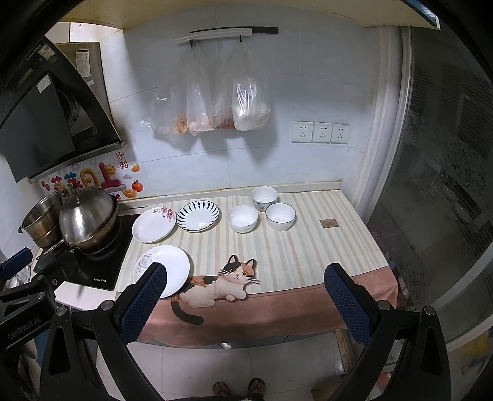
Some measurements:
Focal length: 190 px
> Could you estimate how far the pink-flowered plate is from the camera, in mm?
699 mm
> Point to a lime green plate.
I don't see the lime green plate anywhere in the frame.
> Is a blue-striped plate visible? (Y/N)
Y
